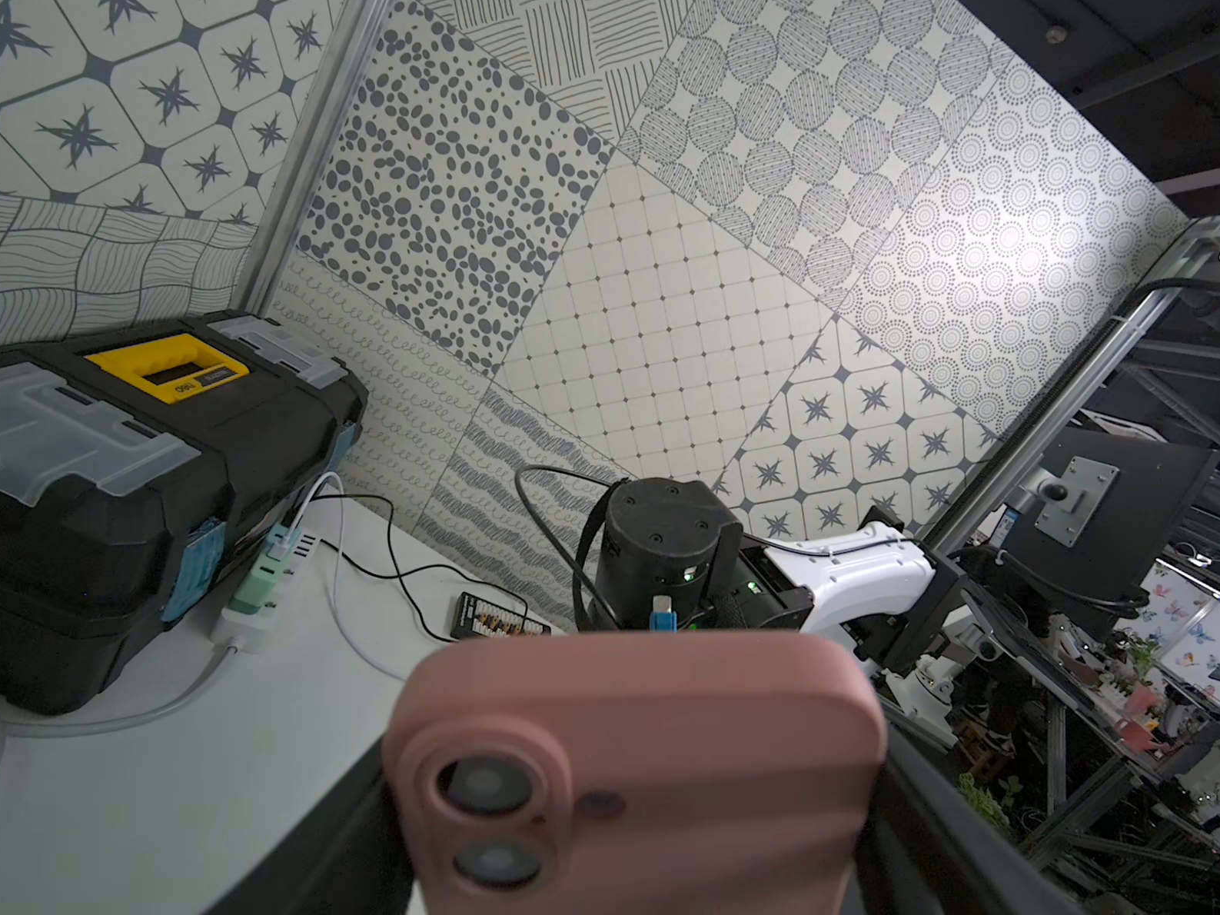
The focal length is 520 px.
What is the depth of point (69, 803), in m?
0.360
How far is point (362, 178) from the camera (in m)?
0.717
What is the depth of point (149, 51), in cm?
46.9
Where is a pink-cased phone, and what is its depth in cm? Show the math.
Position in the image: (613, 772)
Opposite edges: (385, 773), (876, 773)
Size in pixels = 876 − 385 = 491 px
Real size ≈ 6.9 cm
Depth = focal length × real size / size in pixels = 520 × 6.9 / 491 = 7.3 cm
